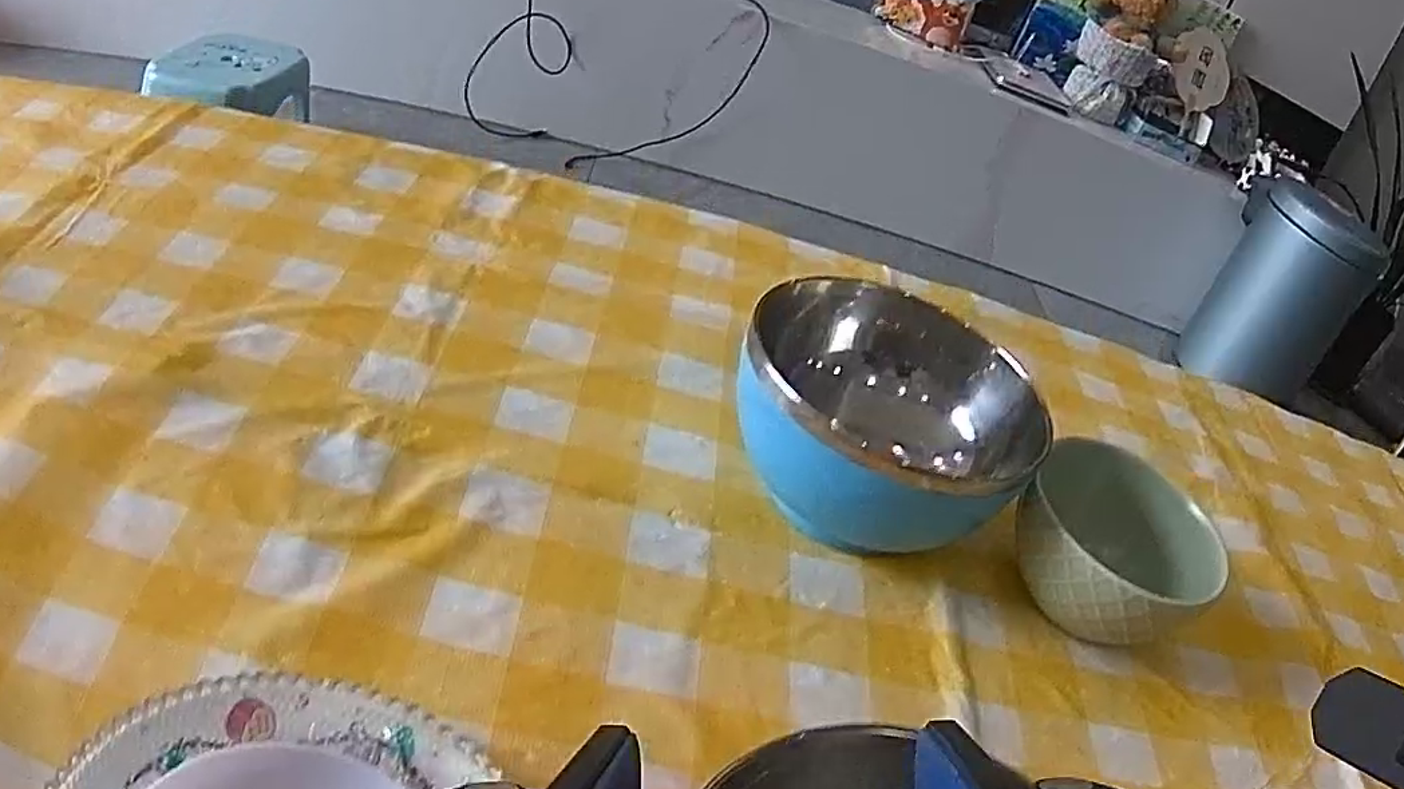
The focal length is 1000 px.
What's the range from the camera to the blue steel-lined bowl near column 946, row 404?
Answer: Roughly 409 millimeters.
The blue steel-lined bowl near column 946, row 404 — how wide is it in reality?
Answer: Roughly 109 millimeters.
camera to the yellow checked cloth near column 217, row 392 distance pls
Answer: Roughly 338 millimeters.
